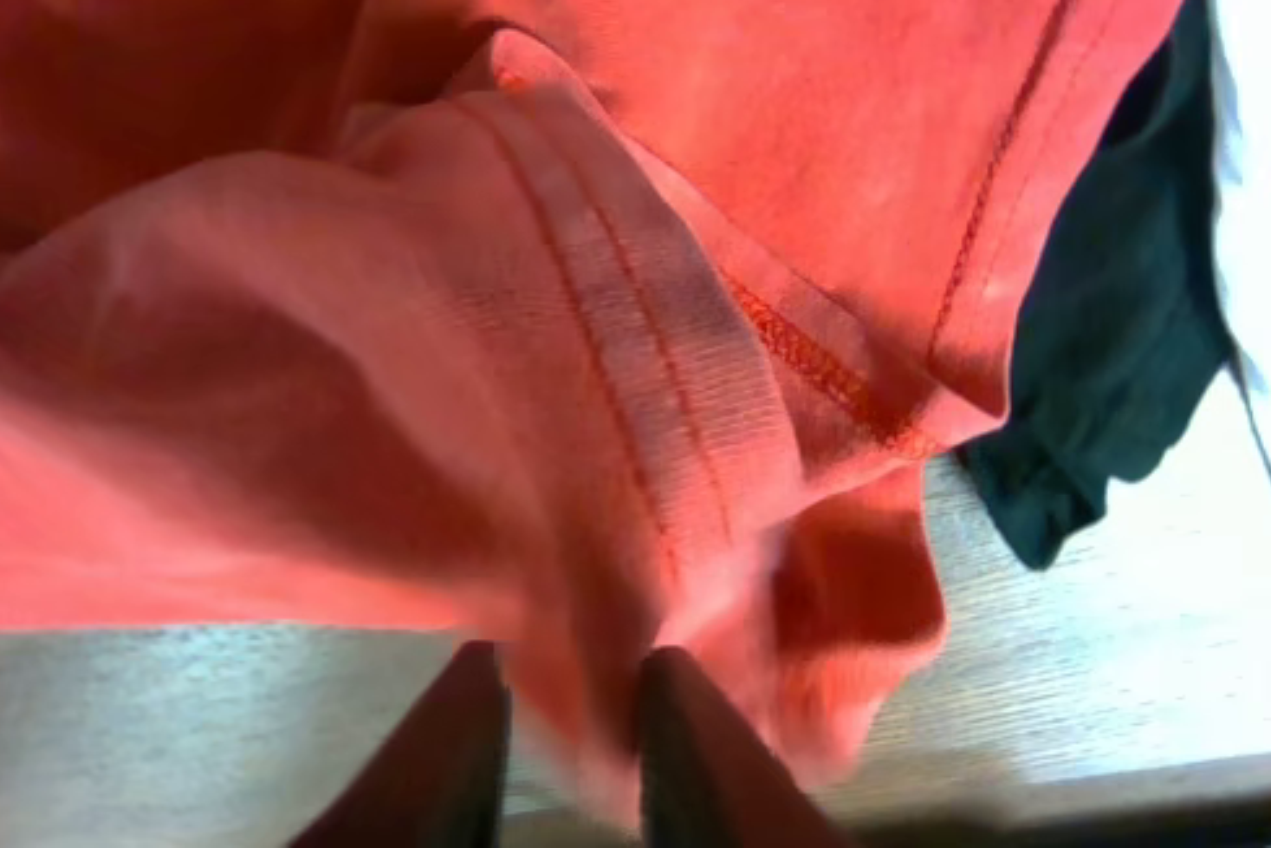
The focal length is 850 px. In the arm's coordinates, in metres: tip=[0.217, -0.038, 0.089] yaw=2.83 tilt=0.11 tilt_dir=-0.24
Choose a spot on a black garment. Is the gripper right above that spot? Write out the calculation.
Black garment: at (1124, 339)
Spot straight below the gripper: (623, 353)
Error right in the picture ≈ 0.094 m
Error up in the picture ≈ 0.011 m
Picture right, in the arm's axes = (cos(yaw), sin(yaw)) = (cos(2.83), sin(2.83)) = (-0.952, 0.307)
Picture up, in the arm's axes = (-sin(yaw), cos(yaw)) = (-0.307, -0.952)
Move = error right × picture right + error up × picture up = 0.094 × (-0.952, 0.307) + 0.011 × (-0.307, -0.952) = (-0.093, 0.018) m
New position = tip + move = (0.217, -0.038) + (-0.093, 0.018) = (0.124, -0.020) m
Length of the move = √((-0.093)² + 0.018²) = 0.095 m
Lined up (within 0.02 m)? 0.095 ≥ 0.02, so no
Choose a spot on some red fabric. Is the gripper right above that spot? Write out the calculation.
Red fabric: at (573, 368)
Spot straight below the gripper: (623, 353)
Error right in the picture ≈ -0.003 m
Error up in the picture ≈ 0.028 m
Picture right, in the arm's axes = (cos(yaw), sin(yaw)) = (cos(2.83), sin(2.83)) = (-0.952, 0.307)
Picture up, in the arm's axes = (-sin(yaw), cos(yaw)) = (-0.307, -0.952)
Move = error right × picture right + error up × picture up = -0.003 × (-0.952, 0.307) + 0.028 × (-0.307, -0.952) = (-0.006, -0.028) m
New position = tip + move = (0.217, -0.038) + (-0.006, -0.028) = (0.211, -0.066) m
Length of the move = √((-0.006)² + (-0.028)²) = 0.029 m
Lined up (within 0.02 m)? 0.029 ≥ 0.02, so no
